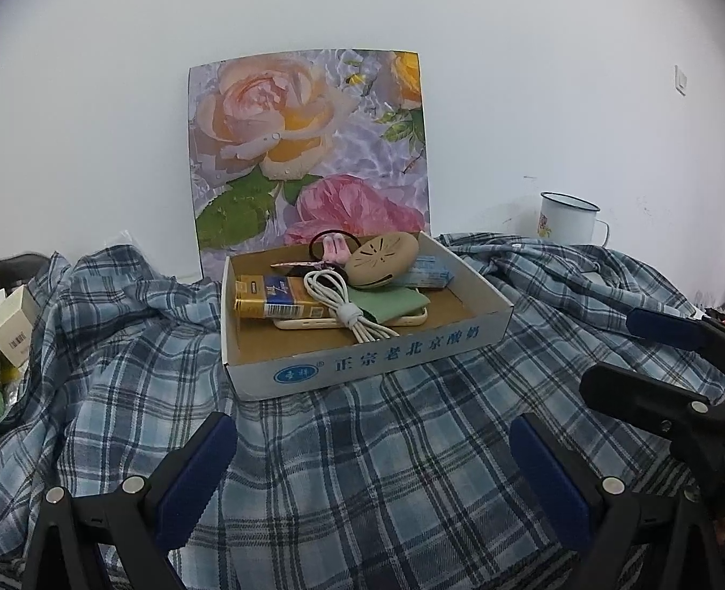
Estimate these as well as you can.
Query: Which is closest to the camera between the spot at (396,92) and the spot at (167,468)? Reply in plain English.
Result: The spot at (167,468), I think.
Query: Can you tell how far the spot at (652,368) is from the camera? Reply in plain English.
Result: The camera is 22.8 centimeters from the spot at (652,368).
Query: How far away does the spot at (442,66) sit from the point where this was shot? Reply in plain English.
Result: It's roughly 39.5 centimeters from the lens.
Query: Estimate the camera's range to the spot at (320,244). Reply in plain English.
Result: I'd estimate 37.4 centimeters.
